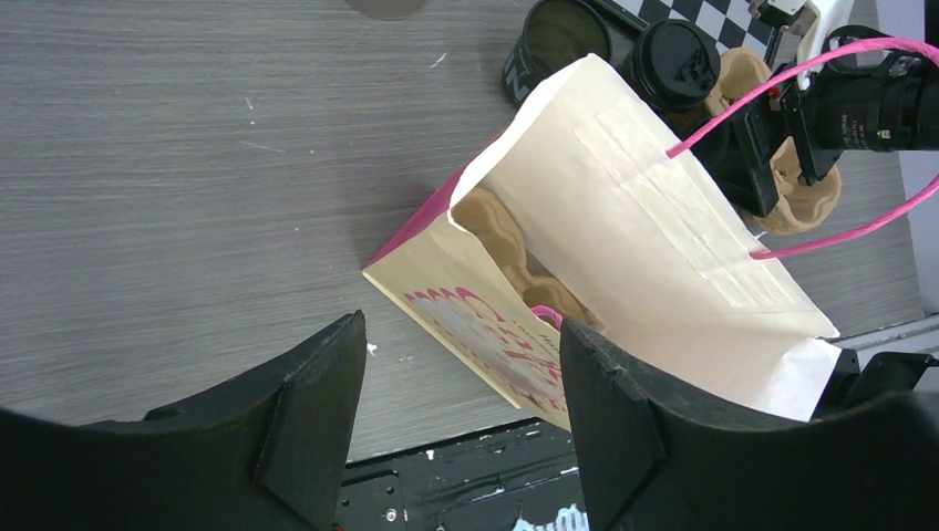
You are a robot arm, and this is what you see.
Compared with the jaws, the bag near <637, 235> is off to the right.
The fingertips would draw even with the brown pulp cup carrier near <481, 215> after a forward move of 0.207m.
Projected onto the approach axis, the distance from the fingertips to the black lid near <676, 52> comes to 0.363m.
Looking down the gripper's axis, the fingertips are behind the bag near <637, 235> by 0.130m.
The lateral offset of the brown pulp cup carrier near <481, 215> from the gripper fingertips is 0.012m to the right.
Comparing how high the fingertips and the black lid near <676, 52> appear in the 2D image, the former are lower.
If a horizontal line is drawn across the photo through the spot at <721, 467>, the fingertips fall above it.
